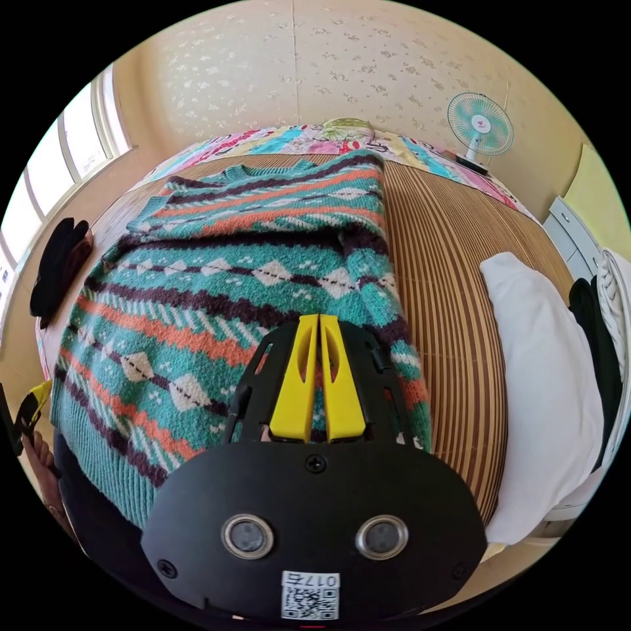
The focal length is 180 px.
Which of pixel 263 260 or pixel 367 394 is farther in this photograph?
pixel 263 260

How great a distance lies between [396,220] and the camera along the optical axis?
0.914ft

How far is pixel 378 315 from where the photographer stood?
0.152 m

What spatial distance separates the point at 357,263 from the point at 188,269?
22.6cm

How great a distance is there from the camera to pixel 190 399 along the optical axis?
139 millimetres

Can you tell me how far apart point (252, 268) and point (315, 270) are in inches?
3.03

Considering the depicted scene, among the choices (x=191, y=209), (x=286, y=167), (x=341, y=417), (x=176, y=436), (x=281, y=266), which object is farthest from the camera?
(x=286, y=167)

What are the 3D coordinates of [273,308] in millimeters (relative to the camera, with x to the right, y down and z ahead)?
(-41, -14, 179)

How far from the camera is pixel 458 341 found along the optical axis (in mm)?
178

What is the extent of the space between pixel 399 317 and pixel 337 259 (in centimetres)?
9.8

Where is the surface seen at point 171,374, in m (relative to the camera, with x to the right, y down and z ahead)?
(-0.146, 0.052, 0.150)

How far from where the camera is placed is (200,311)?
0.183 m

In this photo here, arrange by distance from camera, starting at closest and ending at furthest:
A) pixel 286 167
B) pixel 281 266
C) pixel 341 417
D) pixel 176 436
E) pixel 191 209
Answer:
pixel 341 417
pixel 176 436
pixel 281 266
pixel 191 209
pixel 286 167

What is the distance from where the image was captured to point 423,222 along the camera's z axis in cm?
28.1

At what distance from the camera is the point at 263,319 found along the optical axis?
175mm

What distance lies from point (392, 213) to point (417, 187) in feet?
0.689

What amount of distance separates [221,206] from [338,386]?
0.377 meters

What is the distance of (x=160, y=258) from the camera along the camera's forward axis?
9.25 inches

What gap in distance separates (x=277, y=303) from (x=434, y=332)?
0.175 metres

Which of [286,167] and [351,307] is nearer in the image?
[351,307]

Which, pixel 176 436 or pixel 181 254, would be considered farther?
pixel 181 254

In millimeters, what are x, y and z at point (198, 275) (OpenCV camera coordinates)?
(-156, -64, 212)

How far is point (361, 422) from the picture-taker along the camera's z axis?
0.204 ft
